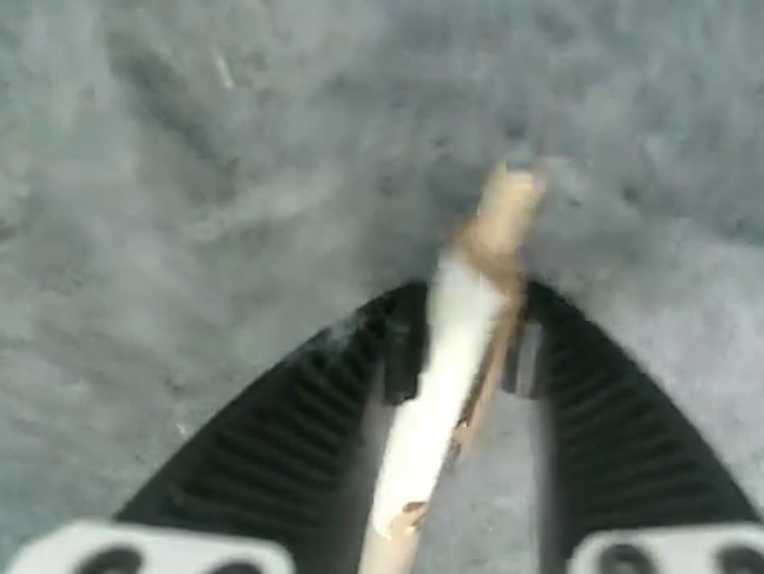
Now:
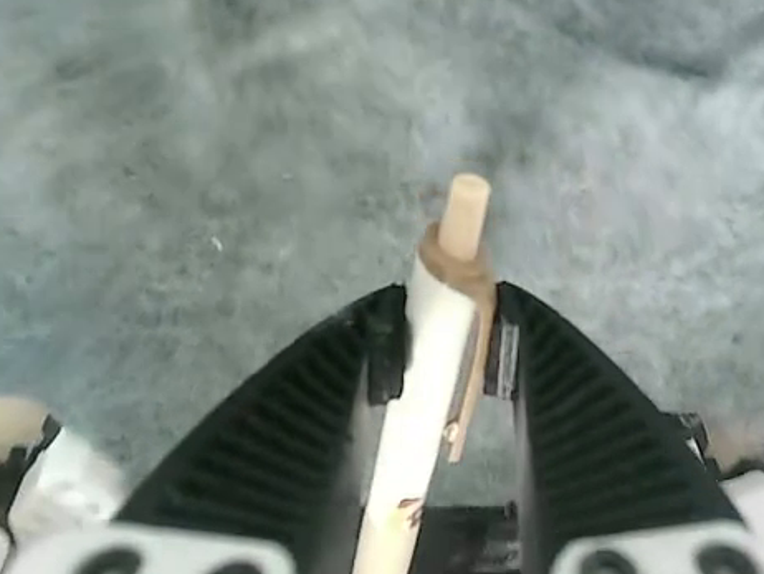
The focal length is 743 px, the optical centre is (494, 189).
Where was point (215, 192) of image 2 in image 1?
[183, 378]
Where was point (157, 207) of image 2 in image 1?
[112, 393]
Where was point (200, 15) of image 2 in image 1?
[164, 169]
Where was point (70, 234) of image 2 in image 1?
[6, 421]
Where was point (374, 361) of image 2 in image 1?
on the gripper
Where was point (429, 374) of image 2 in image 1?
moved
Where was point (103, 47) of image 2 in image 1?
[41, 206]
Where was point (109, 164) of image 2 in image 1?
[52, 343]
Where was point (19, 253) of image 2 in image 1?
out of view
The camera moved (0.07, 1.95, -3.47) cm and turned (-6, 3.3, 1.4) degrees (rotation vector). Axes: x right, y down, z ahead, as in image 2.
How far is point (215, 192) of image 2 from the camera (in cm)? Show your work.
Match in image 1: (183, 378)
Lens distortion: small
Corrected for the turn = (183, 378) rotated by (6, -3.3, -1.4) degrees = (143, 309)
Shift in y = 309 − 192 = 117 px
Pixels from centre = 309 − 189 = 120 px
Depth = (focal length × move down − pixels from centre × move ahead) / shift = (743 × 1.95 − 120 × (-3.47)) / 117 = (1448.85 − (-416.4)) / 117 = 1865.25 / 117 = 15.9 cm
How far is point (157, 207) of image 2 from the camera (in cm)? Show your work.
Match in image 1: (112, 393)
Lens distortion: small
Corrected for the turn = (112, 393) rotated by (6, -3.3, -1.4) degrees = (70, 326)
Shift in y = 326 − 207 = 119 px
Pixels from centre = 326 − 189 = 137 px
Depth = (focal length × move down − pixels from centre × move ahead) / shift = (743 × 1.95 − 137 × (-3.47)) / 119 = (1448.85 − (-475.39)) / 119 = 1924.24 / 119 = 16.2 cm
